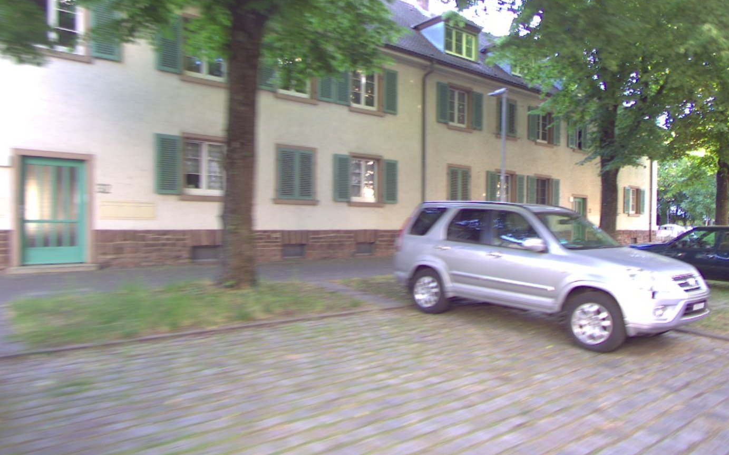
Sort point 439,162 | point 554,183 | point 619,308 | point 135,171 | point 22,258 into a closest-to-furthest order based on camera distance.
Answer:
point 619,308 → point 22,258 → point 135,171 → point 439,162 → point 554,183

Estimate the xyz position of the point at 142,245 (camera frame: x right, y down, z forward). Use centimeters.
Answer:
(-507, 39, 1226)

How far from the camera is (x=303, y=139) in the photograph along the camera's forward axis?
48.6ft

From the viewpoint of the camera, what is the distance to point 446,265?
296 inches

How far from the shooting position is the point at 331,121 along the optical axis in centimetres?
1540

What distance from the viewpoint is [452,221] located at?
7.54m

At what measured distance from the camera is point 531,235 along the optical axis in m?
6.32

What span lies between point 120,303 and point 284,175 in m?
7.87

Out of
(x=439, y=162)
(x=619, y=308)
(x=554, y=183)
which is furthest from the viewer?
(x=554, y=183)

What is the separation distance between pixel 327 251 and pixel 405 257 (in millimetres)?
7225

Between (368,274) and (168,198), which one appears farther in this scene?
(168,198)

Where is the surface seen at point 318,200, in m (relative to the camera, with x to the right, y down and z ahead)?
(-1.32, -0.73, 15.18)

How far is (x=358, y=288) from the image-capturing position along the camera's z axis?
9.40 meters

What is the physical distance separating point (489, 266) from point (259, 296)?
10.7ft

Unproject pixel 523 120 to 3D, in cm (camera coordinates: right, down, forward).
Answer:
(649, -420, 2104)

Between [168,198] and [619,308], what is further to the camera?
[168,198]

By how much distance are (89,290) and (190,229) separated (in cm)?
516

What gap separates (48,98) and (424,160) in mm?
10718

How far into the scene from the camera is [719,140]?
22024mm

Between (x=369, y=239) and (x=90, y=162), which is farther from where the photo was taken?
(x=369, y=239)

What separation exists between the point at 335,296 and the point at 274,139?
694cm

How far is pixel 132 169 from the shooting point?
12120mm

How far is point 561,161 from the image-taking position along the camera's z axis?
75.0 feet
